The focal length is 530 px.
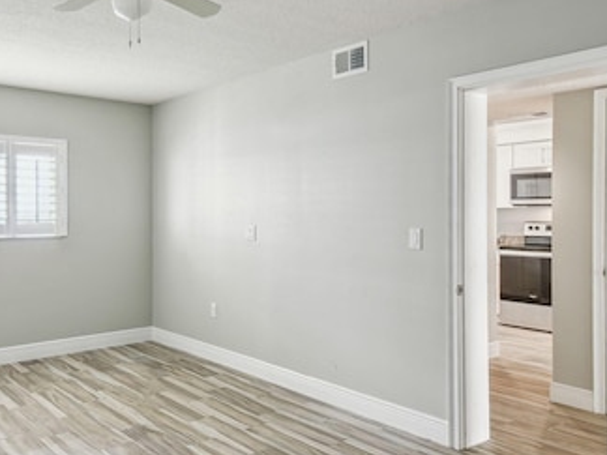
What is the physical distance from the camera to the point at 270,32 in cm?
362

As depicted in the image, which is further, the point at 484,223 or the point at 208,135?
the point at 208,135

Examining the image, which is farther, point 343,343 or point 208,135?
point 208,135

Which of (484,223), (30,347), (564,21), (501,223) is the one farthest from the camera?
(501,223)

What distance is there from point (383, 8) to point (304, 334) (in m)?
2.39

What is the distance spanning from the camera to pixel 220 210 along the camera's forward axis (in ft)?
16.5

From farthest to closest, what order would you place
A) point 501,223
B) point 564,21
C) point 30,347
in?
point 501,223 > point 30,347 > point 564,21

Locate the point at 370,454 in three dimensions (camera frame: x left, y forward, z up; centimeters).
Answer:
(-36, 323, -133)

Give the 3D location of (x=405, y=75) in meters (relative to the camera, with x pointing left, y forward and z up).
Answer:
(-0.63, 3.63, 0.98)

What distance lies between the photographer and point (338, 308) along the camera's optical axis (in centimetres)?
402

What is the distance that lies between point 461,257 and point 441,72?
44.9 inches

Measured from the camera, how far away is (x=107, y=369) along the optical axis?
4.65 meters

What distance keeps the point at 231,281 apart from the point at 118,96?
7.43 feet

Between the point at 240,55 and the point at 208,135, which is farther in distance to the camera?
the point at 208,135

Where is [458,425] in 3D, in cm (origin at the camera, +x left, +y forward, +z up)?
(-89, 337, -119)

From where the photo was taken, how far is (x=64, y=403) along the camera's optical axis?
3771 millimetres

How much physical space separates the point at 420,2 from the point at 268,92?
160 cm

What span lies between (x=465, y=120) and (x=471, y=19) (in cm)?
58

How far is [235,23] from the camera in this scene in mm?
3398

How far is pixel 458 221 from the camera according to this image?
11.2ft

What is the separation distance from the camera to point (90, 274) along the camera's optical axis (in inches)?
210

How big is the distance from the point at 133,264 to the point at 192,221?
949mm

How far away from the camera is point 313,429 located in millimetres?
3545
